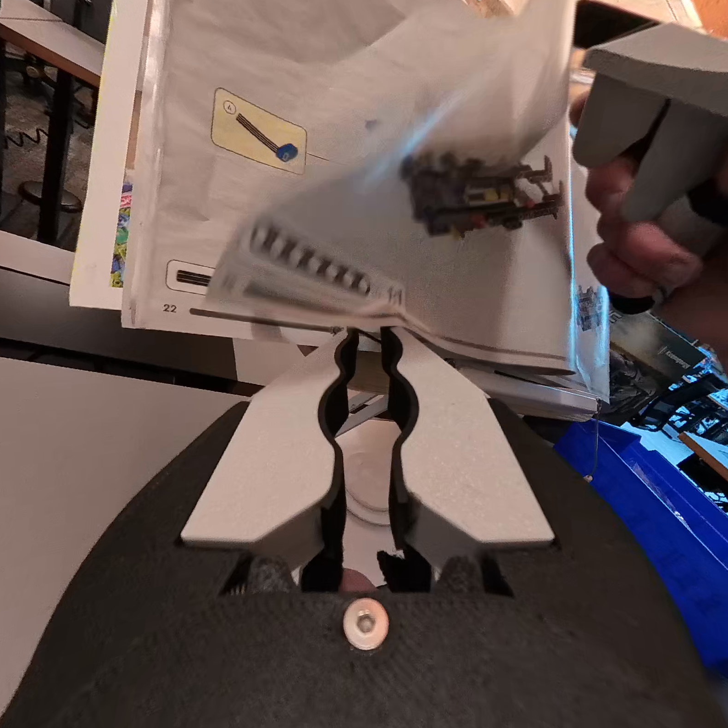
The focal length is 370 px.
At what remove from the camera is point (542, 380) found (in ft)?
0.798

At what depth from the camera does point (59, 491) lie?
0.704ft

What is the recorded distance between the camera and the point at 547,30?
138 mm

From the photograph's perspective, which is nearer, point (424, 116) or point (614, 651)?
point (614, 651)

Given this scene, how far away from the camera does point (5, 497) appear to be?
0.655ft

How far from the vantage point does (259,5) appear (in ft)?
0.452

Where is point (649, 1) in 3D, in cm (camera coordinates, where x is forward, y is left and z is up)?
(372.1, -288.7, 365.9)

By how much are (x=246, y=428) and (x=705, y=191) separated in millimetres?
196

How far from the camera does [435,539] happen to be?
67 mm

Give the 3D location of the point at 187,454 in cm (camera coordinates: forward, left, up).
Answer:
(8.0, 3.8, -2.0)

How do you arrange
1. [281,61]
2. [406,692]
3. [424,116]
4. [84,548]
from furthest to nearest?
[84,548]
[424,116]
[281,61]
[406,692]

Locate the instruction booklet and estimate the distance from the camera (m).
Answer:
[309,70], 0.150 m

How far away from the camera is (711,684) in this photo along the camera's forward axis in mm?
380

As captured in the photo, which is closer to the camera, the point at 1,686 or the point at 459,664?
the point at 459,664

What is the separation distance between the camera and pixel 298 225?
143 millimetres

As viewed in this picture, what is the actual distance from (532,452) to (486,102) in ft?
0.492

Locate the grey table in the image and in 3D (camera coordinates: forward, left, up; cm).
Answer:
[47,451], at (22.7, 19.2, -5.3)

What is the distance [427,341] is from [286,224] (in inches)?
3.12
